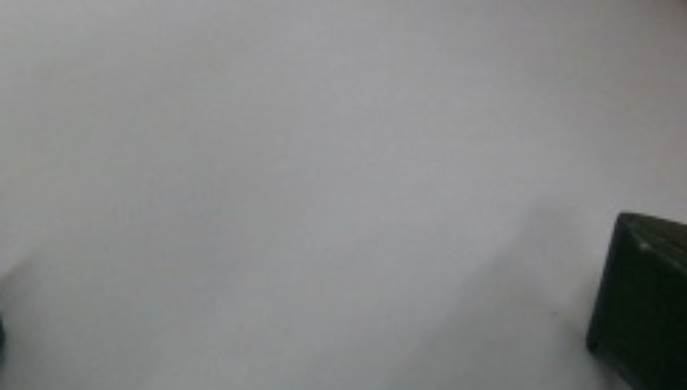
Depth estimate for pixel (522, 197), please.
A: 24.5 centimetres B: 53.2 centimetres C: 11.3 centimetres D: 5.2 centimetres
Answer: C: 11.3 centimetres
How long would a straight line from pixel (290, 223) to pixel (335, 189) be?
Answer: 1.0 centimetres.
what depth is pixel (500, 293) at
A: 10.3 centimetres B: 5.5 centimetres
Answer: A: 10.3 centimetres
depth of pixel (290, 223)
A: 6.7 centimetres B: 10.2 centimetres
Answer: B: 10.2 centimetres
